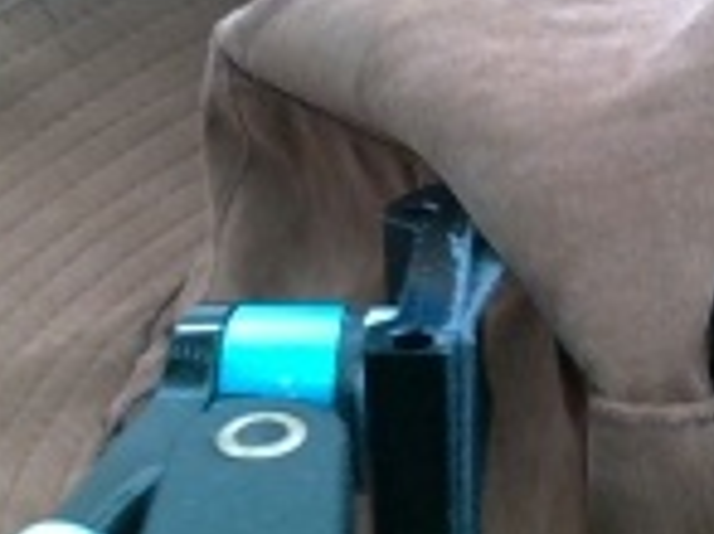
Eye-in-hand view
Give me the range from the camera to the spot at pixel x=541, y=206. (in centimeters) 8.6 cm
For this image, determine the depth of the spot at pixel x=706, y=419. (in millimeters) 83 mm
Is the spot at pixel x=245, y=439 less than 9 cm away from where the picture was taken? yes
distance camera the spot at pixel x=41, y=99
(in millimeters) 250 mm
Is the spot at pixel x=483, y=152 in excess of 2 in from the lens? yes
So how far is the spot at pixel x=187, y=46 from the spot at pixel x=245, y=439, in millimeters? 204 mm
